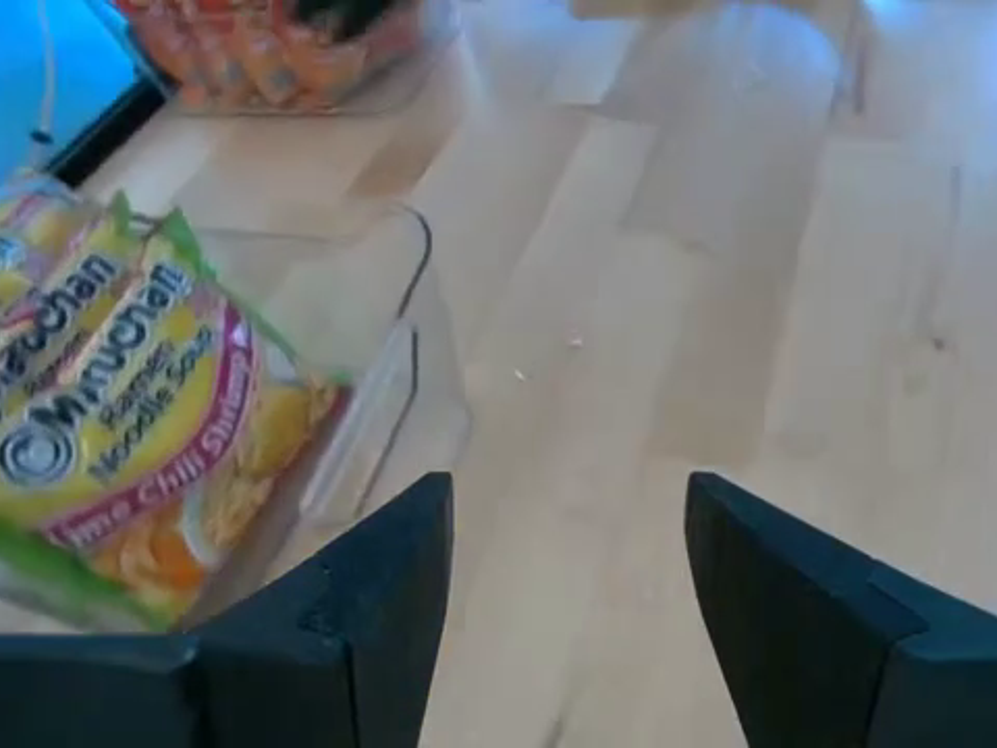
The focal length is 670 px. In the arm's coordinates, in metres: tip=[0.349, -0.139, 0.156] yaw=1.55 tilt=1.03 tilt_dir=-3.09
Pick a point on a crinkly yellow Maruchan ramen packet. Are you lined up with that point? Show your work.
Crinkly yellow Maruchan ramen packet: pixel (136, 460)
Where the gripper would land if lowered vertically: (592, 725)
Gap right in the picture ≈ -0.153 m
Gap up in the picture ≈ 0.071 m
Picture right, in the arm's axes = (cos(yaw), sin(yaw)) = (cos(1.55), sin(1.55)) = (0.021, 1.000)
Picture up, in the arm's axes = (-sin(yaw), cos(yaw)) = (-1.000, 0.021)
Move = gap right × picture right + gap up × picture up = -0.153 × (0.021, 1.000) + 0.071 × (-1.000, 0.021) = (-0.074, -0.152) m
New position = tip + move = (0.349, -0.139) + (-0.074, -0.152) = (0.275, -0.291) m
Distance to move = √((-0.074)² + (-0.152)²) = 0.169 m
Lined up (within 0.02 m)? 0.169 ≥ 0.02, so no
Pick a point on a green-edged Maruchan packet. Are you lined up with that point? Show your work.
Green-edged Maruchan packet: pixel (79, 412)
Where the gripper would land if lowered vertically: (592, 725)
Gap right in the picture ≈ -0.166 m
Gap up in the picture ≈ 0.080 m
Picture right, in the arm's axes = (cos(yaw), sin(yaw)) = (cos(1.55), sin(1.55)) = (0.021, 1.000)
Picture up, in the arm's axes = (-sin(yaw), cos(yaw)) = (-1.000, 0.021)
Move = gap right × picture right + gap up × picture up = -0.166 × (0.021, 1.000) + 0.080 × (-1.000, 0.021) = (-0.083, -0.164) m
New position = tip + move = (0.349, -0.139) + (-0.083, -0.164) = (0.266, -0.303) m
Distance to move = √((-0.083)² + (-0.164)²) = 0.184 m
Lined up (within 0.02 m)? 0.184 ≥ 0.02, so no
